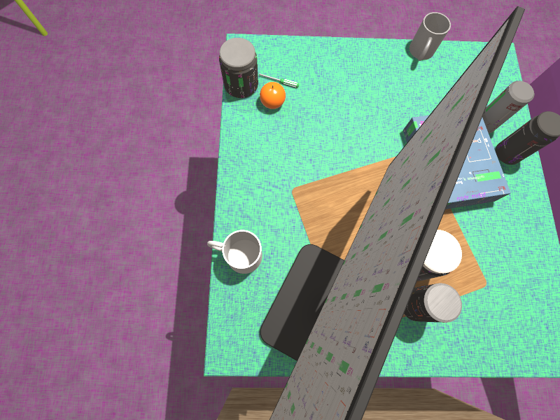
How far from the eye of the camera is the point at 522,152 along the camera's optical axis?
753 mm

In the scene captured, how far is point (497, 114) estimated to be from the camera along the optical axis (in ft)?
2.518

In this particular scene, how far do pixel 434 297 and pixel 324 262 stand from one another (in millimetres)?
217

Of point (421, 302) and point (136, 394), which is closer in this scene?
point (421, 302)

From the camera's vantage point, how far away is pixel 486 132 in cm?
77.1

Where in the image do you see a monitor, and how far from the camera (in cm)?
(376, 259), 38.2 cm

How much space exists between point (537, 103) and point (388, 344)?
1169 mm

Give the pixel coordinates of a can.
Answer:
(507, 104)

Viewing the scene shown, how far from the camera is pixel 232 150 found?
0.802m

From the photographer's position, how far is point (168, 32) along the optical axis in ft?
5.892

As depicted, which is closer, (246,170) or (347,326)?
(347,326)

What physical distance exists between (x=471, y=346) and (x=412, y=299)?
177 millimetres

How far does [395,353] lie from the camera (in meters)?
0.686

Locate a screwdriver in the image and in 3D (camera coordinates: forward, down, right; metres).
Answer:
(283, 81), at (0.849, -0.314, 0.009)

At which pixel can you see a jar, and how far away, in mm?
(239, 67), 739 mm

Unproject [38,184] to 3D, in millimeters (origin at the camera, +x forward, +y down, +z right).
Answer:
(1536, -113, -1069)

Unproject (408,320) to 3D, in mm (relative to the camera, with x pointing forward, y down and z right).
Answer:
(705, 225, 261)

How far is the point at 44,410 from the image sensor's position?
128.4 centimetres

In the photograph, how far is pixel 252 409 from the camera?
1018 millimetres

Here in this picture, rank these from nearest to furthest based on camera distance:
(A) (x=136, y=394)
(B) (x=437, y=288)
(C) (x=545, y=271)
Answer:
(B) (x=437, y=288)
(C) (x=545, y=271)
(A) (x=136, y=394)

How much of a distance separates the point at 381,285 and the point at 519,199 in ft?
2.185
